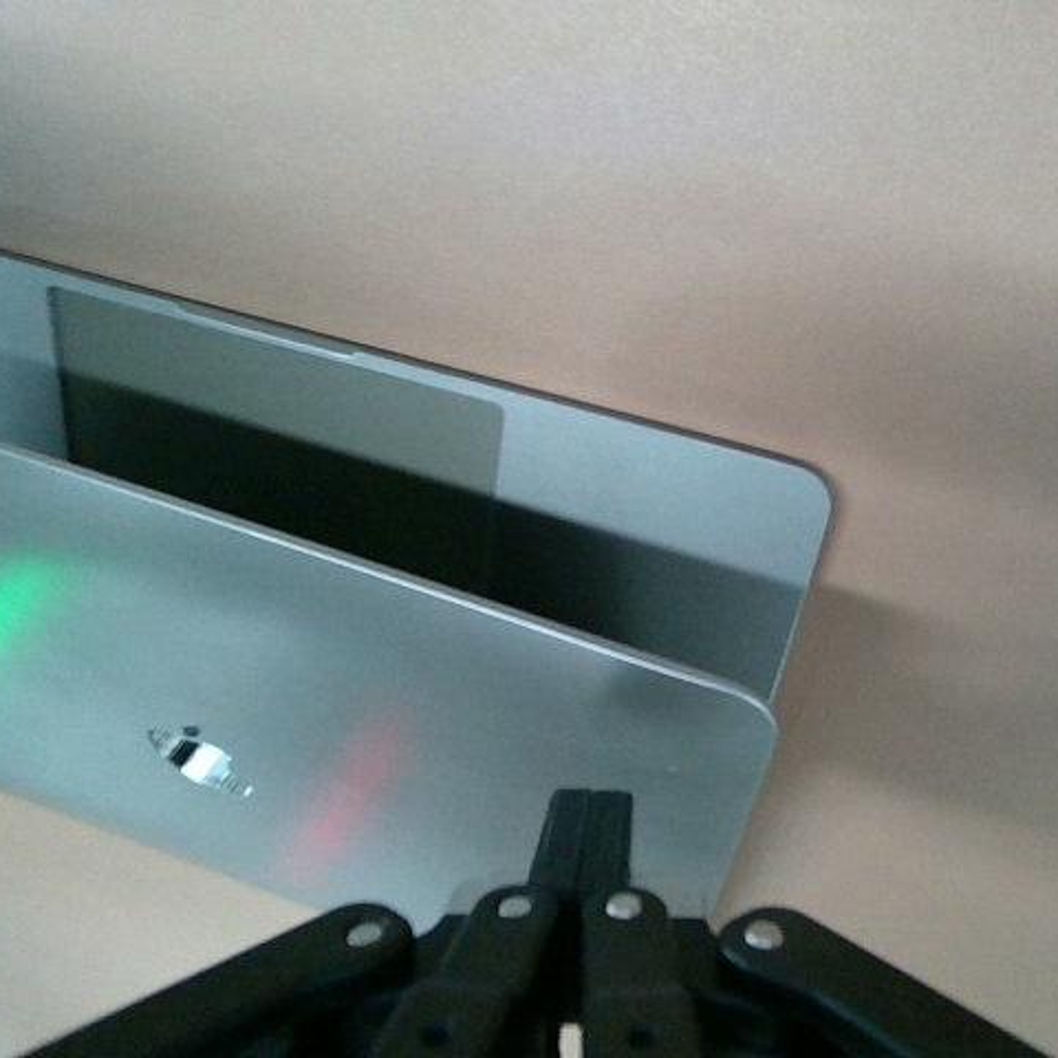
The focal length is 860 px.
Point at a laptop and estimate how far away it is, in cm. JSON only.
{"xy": [300, 605], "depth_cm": 16.8}
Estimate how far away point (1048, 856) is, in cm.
23.6
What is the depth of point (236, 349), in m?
0.225
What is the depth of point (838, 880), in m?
0.256
